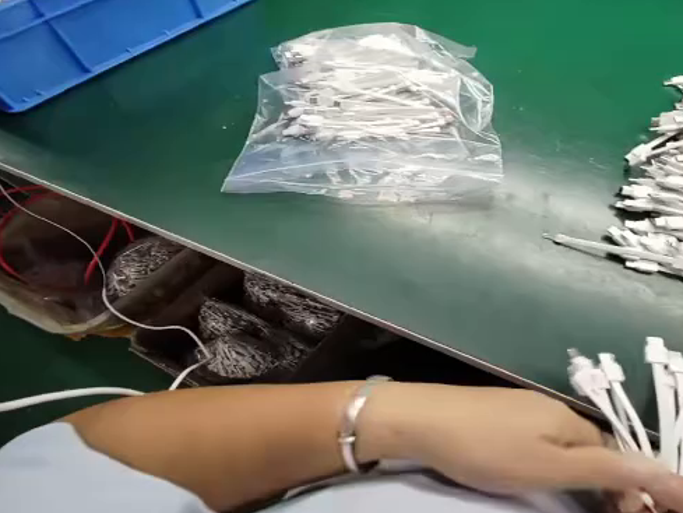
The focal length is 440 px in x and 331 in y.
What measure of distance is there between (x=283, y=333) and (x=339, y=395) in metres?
0.73

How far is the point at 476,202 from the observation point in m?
0.36

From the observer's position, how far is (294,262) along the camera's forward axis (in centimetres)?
114.1

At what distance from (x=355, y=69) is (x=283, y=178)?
7.14 inches

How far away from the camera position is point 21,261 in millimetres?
1121

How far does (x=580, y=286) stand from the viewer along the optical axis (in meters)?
1.11

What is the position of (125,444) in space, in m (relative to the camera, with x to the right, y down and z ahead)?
(-0.102, 0.121, 0.228)

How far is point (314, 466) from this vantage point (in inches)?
8.17

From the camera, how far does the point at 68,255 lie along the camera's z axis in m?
1.13

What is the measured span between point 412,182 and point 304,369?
60.7 centimetres

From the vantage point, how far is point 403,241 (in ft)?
3.61

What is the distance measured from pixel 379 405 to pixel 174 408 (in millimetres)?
104

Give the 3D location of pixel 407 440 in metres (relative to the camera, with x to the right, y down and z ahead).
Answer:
(0.030, 0.107, 0.190)

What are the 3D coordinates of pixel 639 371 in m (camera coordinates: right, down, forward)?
(1.009, 0.514, 1.359)

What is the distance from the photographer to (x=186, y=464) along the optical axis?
0.719 ft

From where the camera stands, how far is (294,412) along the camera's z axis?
0.698 feet
